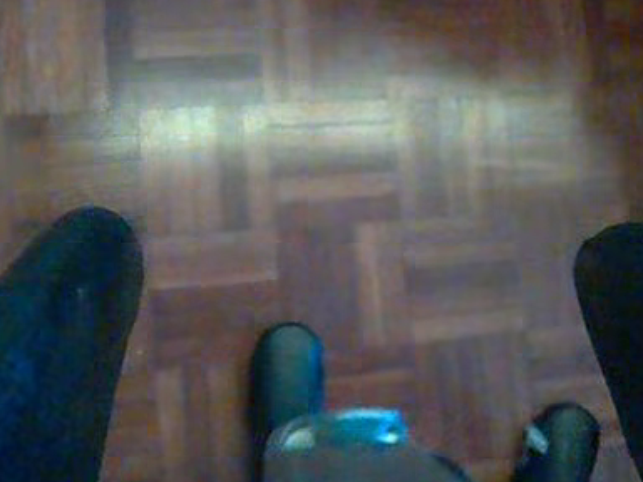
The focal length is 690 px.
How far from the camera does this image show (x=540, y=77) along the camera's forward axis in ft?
2.306

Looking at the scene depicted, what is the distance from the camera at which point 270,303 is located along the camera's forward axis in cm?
66.1

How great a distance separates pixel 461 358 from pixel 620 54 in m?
0.364

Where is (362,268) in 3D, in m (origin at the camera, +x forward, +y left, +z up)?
(0.676, -0.039, -0.028)

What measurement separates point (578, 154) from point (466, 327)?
21.5cm

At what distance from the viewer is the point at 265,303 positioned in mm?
660

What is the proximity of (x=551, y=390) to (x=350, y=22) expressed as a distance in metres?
0.424

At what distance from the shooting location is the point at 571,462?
66.9cm

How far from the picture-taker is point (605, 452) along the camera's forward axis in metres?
0.701

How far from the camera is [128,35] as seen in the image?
25.72 inches

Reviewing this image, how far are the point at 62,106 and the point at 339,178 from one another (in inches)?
10.88

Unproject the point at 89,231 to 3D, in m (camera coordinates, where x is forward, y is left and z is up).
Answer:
(0.089, 0.031, 0.001)

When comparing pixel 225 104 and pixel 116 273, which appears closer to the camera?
pixel 116 273

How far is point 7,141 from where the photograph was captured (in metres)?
0.637

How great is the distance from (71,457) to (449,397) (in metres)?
0.638

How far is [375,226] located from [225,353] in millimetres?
192

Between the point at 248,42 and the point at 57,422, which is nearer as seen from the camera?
the point at 57,422

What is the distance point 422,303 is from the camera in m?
0.682

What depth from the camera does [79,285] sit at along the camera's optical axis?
78 mm

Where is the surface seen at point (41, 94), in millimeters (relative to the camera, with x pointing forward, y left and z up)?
(643, 271, 140)

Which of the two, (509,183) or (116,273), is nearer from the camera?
(116,273)
